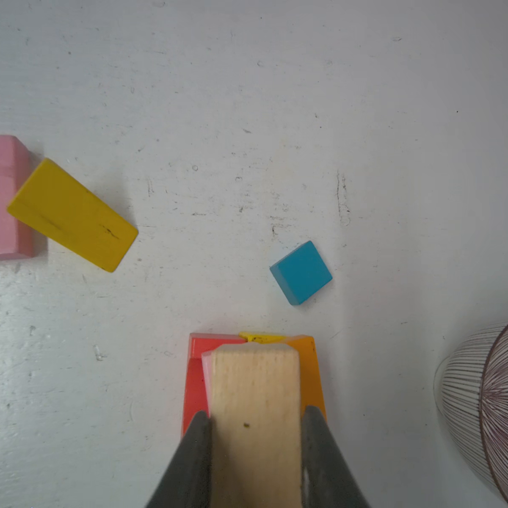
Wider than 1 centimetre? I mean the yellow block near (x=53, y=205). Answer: yes
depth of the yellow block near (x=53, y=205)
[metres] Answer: approximately 0.139 metres
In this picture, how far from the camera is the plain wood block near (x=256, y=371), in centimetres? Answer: approximately 8.5 centimetres
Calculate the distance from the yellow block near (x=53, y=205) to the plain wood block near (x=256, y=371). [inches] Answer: approximately 5.0 inches
